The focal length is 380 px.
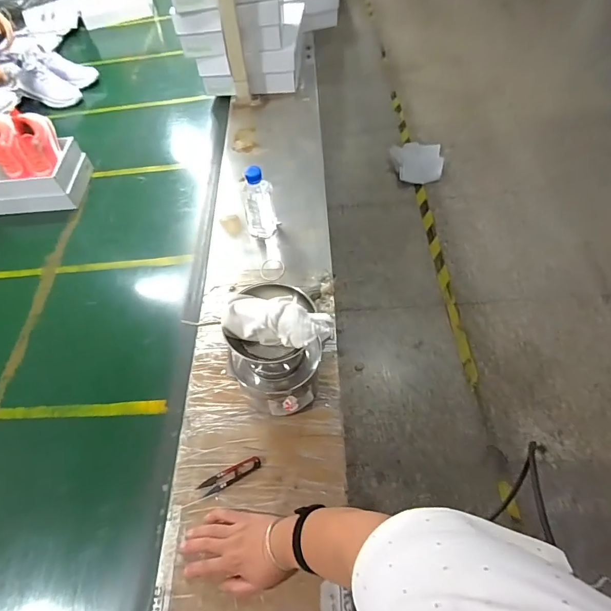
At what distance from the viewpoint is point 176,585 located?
1.609ft

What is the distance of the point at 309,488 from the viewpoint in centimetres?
56.0

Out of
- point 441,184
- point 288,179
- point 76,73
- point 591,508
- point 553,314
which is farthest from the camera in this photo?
point 441,184

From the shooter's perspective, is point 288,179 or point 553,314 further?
point 553,314

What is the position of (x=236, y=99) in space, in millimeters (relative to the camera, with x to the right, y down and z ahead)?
(-221, -647, 1209)

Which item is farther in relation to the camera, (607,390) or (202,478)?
(607,390)

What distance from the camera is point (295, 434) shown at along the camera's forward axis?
0.605 metres

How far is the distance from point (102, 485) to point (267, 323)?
40.9cm

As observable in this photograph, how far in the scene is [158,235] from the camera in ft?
3.100

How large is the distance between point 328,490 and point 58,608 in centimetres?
42.0

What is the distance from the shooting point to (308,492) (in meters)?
0.557

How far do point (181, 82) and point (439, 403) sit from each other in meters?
1.534

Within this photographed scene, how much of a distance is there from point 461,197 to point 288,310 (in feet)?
5.727

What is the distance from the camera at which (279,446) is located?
592mm

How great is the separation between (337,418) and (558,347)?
4.065 feet

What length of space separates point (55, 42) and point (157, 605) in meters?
2.079

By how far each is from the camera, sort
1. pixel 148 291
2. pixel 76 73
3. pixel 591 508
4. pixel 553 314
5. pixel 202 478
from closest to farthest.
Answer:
pixel 202 478 < pixel 148 291 < pixel 591 508 < pixel 76 73 < pixel 553 314

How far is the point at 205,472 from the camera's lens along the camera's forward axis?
57.3cm

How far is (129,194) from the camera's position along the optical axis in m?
1.013

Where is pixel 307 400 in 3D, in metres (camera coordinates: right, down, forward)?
(0.001, 0.143, 0.561)

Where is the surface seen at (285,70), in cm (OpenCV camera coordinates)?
(-6.4, -70.5, 116.8)

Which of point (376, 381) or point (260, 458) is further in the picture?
point (376, 381)

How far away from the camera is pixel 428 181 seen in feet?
6.868
